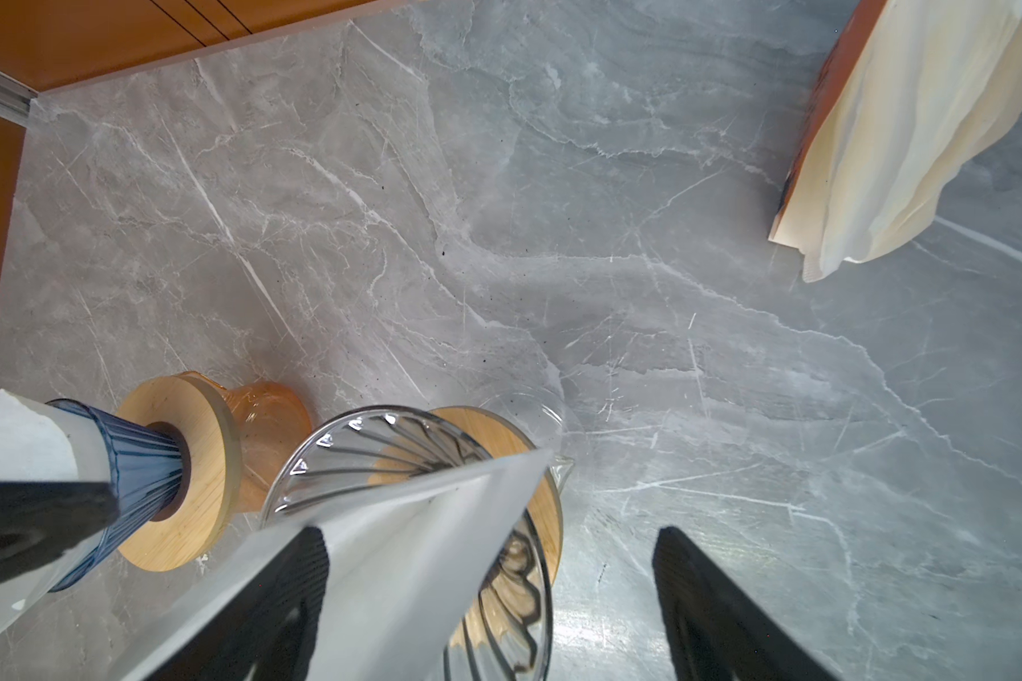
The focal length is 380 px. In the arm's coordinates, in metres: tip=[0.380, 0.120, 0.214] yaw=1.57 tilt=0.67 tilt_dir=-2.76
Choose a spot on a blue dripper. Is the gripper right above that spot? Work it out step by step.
Blue dripper: pixel (134, 465)
Where the gripper would land: (515, 514)
Error right in the image ≈ -0.228 m
Error up in the image ≈ -0.003 m
Image right, in the arm's axes = (cos(yaw), sin(yaw)) = (cos(1.57), sin(1.57)) = (0.001, 1.000)
Image up, in the arm's axes = (-sin(yaw), cos(yaw)) = (-1.000, 0.001)
Move = error right × image right + error up × image up = -0.228 × (0.001, 1.000) + (-0.003) × (-1.000, 0.001) = (0.003, -0.228) m
Goal = tip + move = (0.380, 0.120) + (0.003, -0.228) = (0.383, -0.108) m
Distance to move = √(0.003² + (-0.228)²) = 0.228 m
Lined up (within 0.02 m)? 0.228 ≥ 0.02, so no
